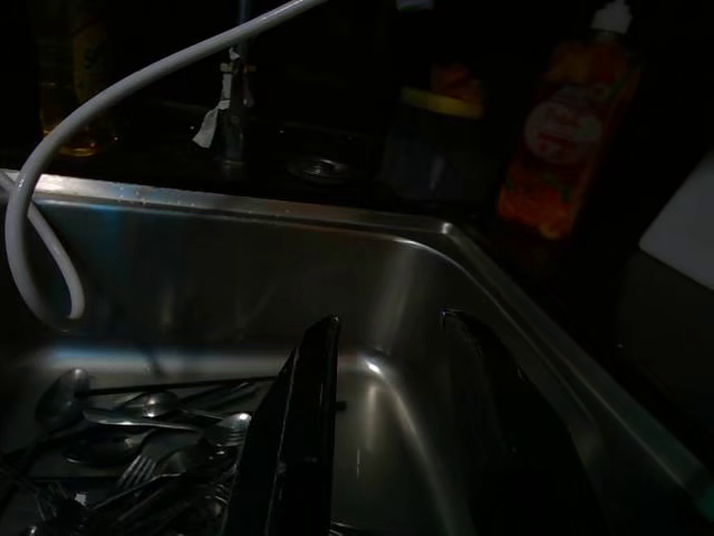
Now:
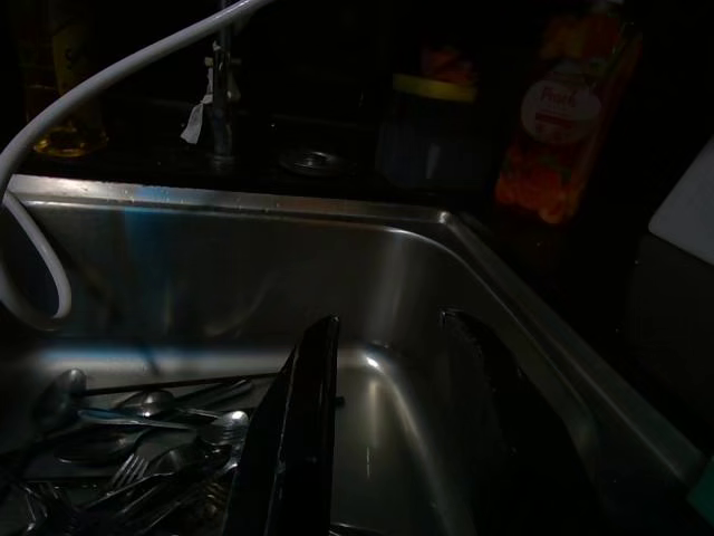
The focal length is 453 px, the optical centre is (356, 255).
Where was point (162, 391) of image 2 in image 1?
[166, 392]
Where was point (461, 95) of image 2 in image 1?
[468, 111]
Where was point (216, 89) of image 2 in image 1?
[233, 96]
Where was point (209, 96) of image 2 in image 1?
[224, 102]
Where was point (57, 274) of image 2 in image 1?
[69, 274]
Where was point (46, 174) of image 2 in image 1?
[57, 173]
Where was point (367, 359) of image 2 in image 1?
[368, 364]
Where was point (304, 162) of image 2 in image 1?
[312, 169]
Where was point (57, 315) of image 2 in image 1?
[71, 315]
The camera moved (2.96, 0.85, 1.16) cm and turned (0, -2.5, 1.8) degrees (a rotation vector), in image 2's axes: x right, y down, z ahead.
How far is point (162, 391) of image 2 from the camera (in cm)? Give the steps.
Match in image 1: (166, 392)
Lens distortion: small
Without the rotation = (166, 392) rotated by (0, 2.5, -1.8) degrees = (193, 395)
Disparity in x = 193 - 162 = 31 px
Pixels from centre = 193 - 356 = -163 px
Depth = (focal length * move right - pixels from centre * move ahead) / disparity = (453 * 2.96 - (-163) * 1.16) / 31 = (1340.88 - (-189.08)) / 31 = 1529.96 / 31 = 49.4 cm
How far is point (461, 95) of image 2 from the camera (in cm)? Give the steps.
Match in image 1: (468, 111)
Lens distortion: small
Without the rotation = (468, 111) rotated by (0, 2.5, -1.8) degrees = (485, 106)
Disparity in x = 485 - 461 = 24 px
Pixels from centre = 485 - 356 = 129 px
Depth = (focal length * move right - pixels from centre * move ahead) / disparity = (453 * 2.96 - 129 * 1.16) / 24 = (1340.88 - 149.64) / 24 = 1191.24 / 24 = 49.6 cm
